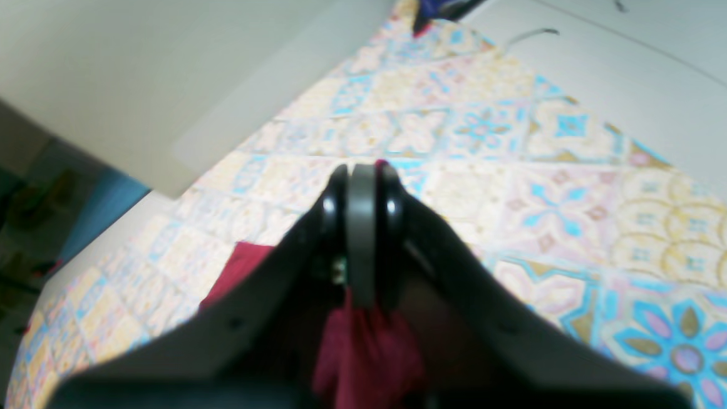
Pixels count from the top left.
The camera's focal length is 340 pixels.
| measured depth of the spot at pixel (47, 103) (inches) | 23.4 |
| Euclidean distance the spot at pixel (251, 71) to the spot at pixel (110, 133) (inches) | 11.6 |
| greater camera distance (the spot at pixel (110, 133), the spot at pixel (720, 326)) | spot at pixel (110, 133) |
| the spot at pixel (200, 270) camera range (inches) | 22.4 |
